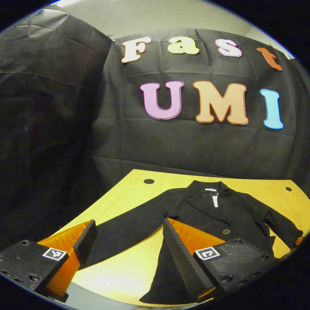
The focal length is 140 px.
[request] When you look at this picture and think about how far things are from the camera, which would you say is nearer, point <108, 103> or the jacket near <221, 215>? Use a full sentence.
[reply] Checking point <108, 103> against the jacket near <221, 215>, the one with less depth is the jacket near <221, 215>.
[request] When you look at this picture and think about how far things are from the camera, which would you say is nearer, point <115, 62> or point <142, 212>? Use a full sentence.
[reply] Checking point <115, 62> against point <142, 212>, the one with less depth is point <142, 212>.
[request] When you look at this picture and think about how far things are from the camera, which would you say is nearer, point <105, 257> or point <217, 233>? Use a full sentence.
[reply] Checking point <105, 257> against point <217, 233>, the one with less depth is point <105, 257>.
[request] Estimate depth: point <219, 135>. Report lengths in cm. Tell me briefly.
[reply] The distance from the camera to point <219, 135> is 73.0 centimeters.
